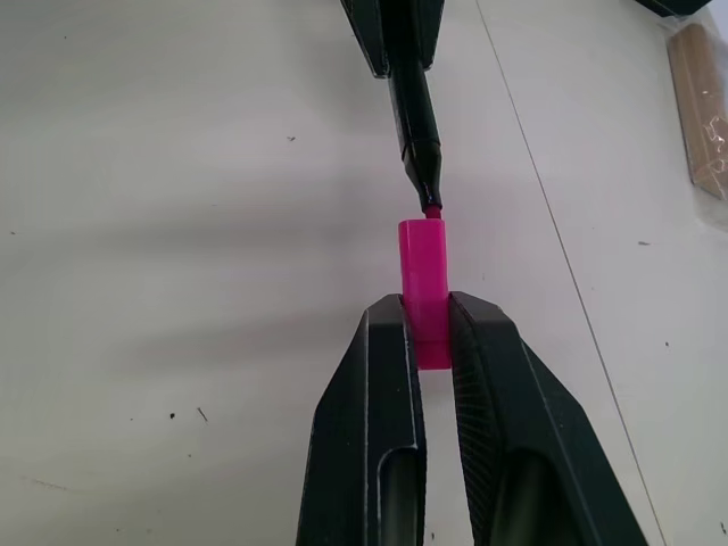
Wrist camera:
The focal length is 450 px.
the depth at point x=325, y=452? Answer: Somewhere near 6.0 cm.
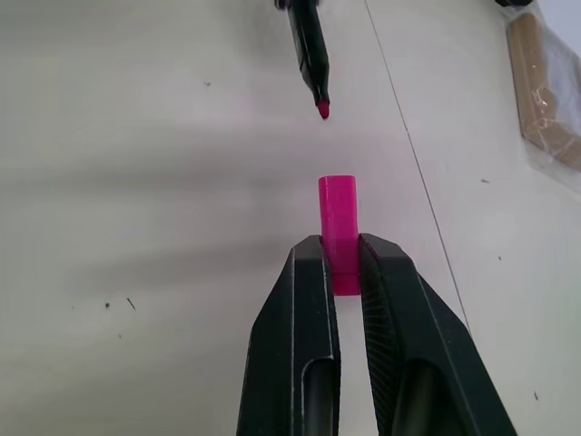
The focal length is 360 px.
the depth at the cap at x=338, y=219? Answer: Somewhere near 9.8 cm.
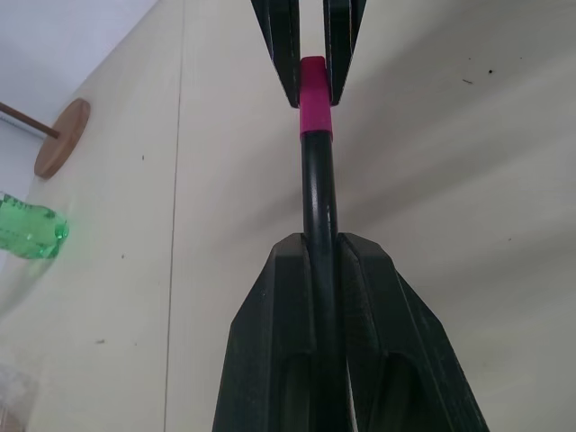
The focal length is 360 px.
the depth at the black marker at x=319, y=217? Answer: Somewhere near 9.5 cm.
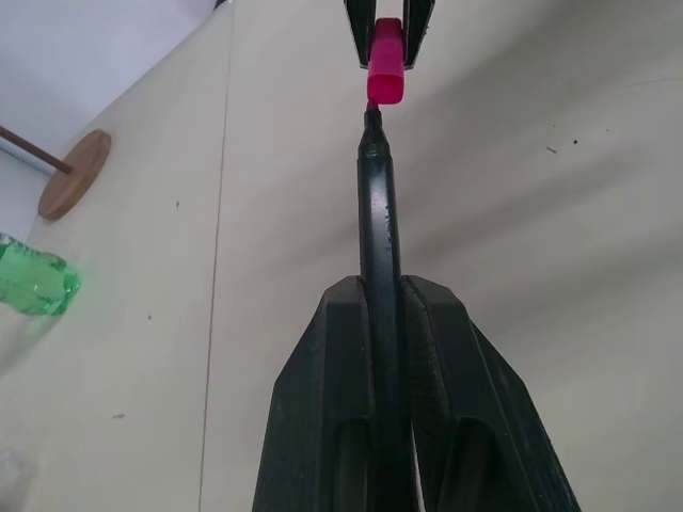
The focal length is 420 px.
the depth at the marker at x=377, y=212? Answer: Somewhere near 10.1 cm.
